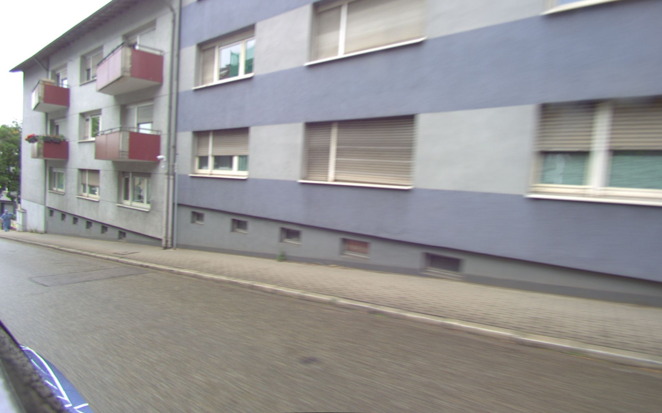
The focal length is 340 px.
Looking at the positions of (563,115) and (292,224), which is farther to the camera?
(292,224)

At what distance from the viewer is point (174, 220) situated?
1175cm

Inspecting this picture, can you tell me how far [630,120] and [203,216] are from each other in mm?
10481

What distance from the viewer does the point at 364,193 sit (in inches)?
291

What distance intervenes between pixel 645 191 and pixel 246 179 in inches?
329

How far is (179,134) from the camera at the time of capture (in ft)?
39.4

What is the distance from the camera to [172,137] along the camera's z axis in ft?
39.3

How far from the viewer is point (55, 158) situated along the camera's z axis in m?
18.3

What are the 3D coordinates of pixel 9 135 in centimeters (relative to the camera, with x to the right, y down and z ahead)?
(-3760, -806, 4088)

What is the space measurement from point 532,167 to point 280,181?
18.5ft

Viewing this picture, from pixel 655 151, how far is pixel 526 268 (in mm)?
2360

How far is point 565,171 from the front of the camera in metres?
5.44

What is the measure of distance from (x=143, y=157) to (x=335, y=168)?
7978 mm

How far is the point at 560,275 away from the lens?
5324 mm

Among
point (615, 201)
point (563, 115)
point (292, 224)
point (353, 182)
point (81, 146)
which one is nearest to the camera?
point (615, 201)

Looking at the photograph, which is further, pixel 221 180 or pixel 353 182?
pixel 221 180

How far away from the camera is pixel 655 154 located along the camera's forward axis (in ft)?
15.9

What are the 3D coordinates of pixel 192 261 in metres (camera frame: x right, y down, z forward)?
(-3.81, 1.54, 9.80)

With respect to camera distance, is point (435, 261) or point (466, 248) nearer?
point (466, 248)

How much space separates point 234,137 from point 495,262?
7768 mm

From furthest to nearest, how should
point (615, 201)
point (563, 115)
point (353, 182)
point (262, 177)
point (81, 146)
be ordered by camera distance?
point (81, 146) → point (262, 177) → point (353, 182) → point (563, 115) → point (615, 201)

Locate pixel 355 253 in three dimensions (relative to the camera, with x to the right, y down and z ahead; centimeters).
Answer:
(68, 107, 777)

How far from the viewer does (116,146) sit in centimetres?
1211
